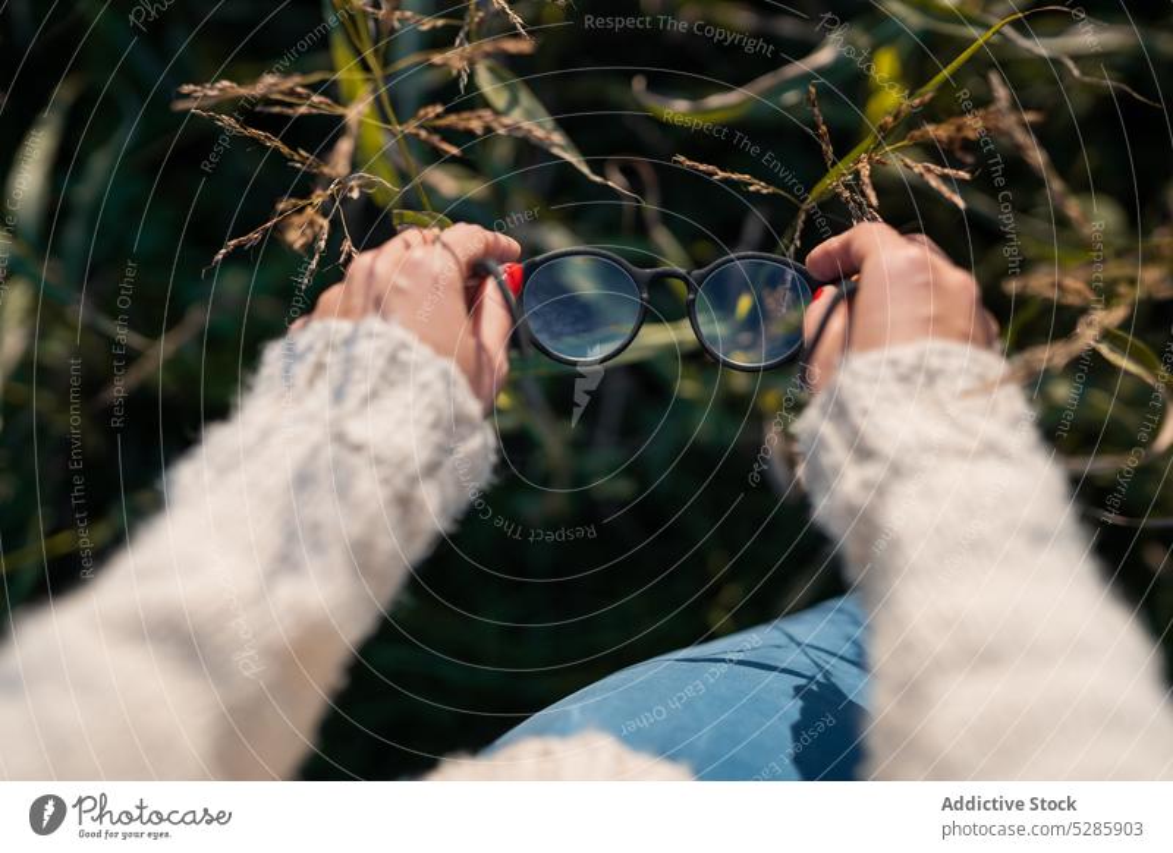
I'd like the distance from the camera to the black eyeglass frame. Roughly is fine. about 24 inches
I'd like the distance from the camera to the round lens at (581, 307). Roughly is fine. about 24 inches
I'd like the distance from the camera to the eyeglasses. Roughly is fine. about 24 inches
I'd like the distance from the camera to the point at (902, 519). Roughly is fine. about 20 inches
I'd like the distance from the camera to the point at (19, 458). Roughly is fine. about 30 inches
